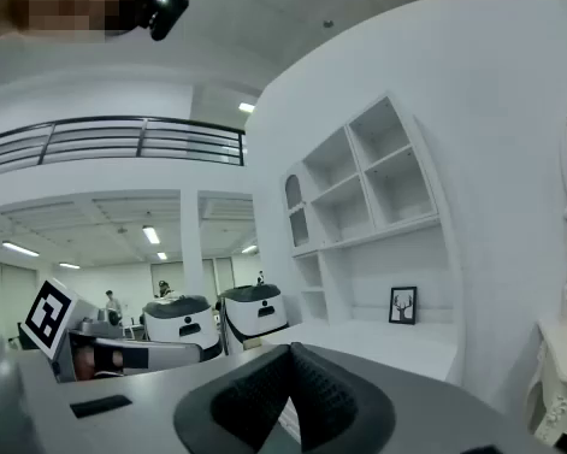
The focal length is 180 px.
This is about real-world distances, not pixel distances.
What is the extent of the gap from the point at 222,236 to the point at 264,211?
2.19 metres

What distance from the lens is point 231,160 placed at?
3000mm

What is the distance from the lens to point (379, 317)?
96.9 cm

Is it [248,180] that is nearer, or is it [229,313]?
[229,313]

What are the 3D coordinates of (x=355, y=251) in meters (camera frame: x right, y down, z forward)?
(0.500, 0.160, 1.196)

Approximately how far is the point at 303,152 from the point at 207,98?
128.39 inches

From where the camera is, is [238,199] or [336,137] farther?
[238,199]

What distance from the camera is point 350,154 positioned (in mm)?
1239

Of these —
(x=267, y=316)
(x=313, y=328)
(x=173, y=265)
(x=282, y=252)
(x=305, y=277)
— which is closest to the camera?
(x=313, y=328)

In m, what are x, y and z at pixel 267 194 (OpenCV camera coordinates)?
(-0.195, -0.407, 2.287)

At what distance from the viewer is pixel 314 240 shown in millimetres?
1179

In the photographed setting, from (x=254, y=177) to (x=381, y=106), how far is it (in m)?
2.05

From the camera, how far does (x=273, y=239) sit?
2.13 metres

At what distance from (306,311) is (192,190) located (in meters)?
2.04

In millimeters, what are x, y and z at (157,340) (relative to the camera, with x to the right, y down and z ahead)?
(-929, 779, 1014)

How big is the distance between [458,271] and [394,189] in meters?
0.58

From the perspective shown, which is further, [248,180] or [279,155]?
[248,180]

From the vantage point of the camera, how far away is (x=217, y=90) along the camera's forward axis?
3.44 m

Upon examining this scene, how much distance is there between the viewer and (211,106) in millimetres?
3480

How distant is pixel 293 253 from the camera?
4.455ft

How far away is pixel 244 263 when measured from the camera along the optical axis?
4.17 m

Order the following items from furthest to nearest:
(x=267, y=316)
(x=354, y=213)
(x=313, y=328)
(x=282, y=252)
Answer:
(x=282, y=252) → (x=267, y=316) → (x=354, y=213) → (x=313, y=328)

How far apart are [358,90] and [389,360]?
1.66m
